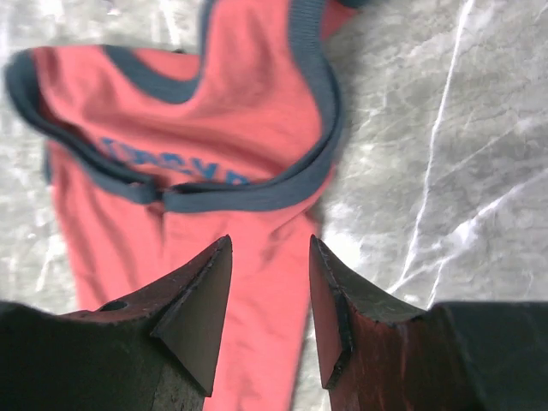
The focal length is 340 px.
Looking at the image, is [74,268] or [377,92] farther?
[74,268]

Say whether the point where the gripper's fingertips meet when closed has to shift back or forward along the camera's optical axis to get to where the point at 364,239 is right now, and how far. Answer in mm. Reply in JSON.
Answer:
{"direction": "forward", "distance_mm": 74}

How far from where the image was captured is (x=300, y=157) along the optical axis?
0.739ft

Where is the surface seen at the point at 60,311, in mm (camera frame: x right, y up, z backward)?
(-245, -119, -369)

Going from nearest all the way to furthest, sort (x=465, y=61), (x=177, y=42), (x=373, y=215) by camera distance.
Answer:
(x=465, y=61) < (x=373, y=215) < (x=177, y=42)

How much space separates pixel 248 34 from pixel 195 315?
15.2 cm

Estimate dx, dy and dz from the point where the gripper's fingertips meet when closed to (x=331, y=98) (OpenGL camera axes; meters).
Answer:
(0.034, 0.078, -0.041)

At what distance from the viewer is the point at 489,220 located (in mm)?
193

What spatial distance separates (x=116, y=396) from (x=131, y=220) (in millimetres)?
247

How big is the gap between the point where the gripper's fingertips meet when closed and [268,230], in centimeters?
9.8

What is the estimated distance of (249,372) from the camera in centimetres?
28.7

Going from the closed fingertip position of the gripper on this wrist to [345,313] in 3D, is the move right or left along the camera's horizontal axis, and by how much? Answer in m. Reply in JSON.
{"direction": "right", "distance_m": 0.019}

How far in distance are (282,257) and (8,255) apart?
339 mm

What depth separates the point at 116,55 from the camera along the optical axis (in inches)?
9.26

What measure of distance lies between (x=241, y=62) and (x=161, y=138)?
0.294 ft

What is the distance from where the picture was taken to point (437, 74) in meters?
0.185

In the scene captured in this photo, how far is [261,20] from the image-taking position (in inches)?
6.95

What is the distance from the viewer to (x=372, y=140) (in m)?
0.206

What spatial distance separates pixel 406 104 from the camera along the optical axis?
7.67 inches

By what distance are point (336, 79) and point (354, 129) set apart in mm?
34

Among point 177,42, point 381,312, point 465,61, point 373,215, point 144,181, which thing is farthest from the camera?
point 144,181

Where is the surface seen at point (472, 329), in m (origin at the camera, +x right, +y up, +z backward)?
(0.018, -0.012, -0.032)

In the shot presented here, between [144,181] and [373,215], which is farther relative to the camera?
[144,181]

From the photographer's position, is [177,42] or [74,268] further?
[74,268]

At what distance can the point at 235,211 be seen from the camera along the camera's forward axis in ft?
0.810

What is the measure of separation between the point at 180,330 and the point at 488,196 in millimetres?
185

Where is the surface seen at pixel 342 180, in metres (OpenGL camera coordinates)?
(0.040, 0.015, -0.219)
